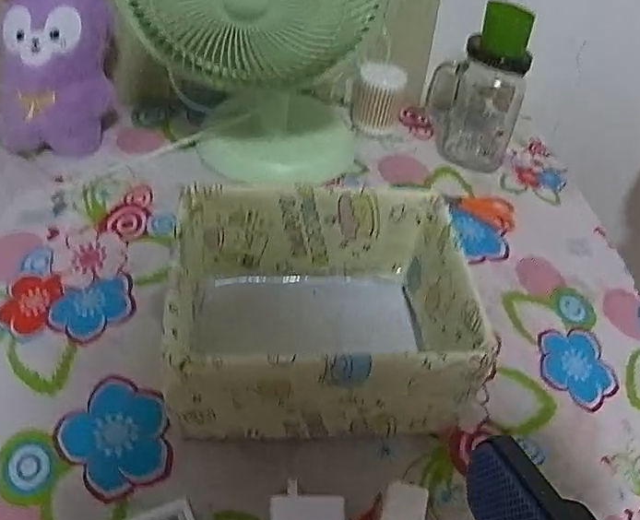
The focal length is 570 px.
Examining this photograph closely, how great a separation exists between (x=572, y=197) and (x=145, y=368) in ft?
1.665

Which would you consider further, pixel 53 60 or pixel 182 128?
pixel 182 128

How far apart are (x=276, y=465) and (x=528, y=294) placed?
0.284m

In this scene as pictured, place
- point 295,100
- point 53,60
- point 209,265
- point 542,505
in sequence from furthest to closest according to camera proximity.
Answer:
point 295,100
point 53,60
point 209,265
point 542,505

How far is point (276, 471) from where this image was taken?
359 millimetres

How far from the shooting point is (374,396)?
33.3 cm

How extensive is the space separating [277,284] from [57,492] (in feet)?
0.771

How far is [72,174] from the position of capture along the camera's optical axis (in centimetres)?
55.1

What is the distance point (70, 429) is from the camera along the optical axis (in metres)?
0.356

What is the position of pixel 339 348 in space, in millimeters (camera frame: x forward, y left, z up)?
(428, -16, -67)

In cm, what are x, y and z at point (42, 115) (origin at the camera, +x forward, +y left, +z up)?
(52.8, 28.5, 15.4)

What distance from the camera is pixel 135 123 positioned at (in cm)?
62.8

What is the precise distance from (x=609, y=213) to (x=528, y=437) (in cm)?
68.4

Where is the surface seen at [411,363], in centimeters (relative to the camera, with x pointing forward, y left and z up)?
(31.7, -5.3, -5.8)

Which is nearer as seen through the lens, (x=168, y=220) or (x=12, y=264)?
(x=12, y=264)

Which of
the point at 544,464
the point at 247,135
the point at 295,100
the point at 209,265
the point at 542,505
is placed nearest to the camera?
the point at 542,505

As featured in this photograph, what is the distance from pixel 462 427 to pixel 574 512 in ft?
1.085

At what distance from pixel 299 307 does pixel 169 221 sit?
15.8 cm

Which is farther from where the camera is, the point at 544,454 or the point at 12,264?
the point at 12,264

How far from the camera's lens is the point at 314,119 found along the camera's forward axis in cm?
62.1

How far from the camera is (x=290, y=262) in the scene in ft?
1.483

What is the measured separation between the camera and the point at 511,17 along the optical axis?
0.511 metres

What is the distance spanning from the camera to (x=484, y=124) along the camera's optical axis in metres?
0.582
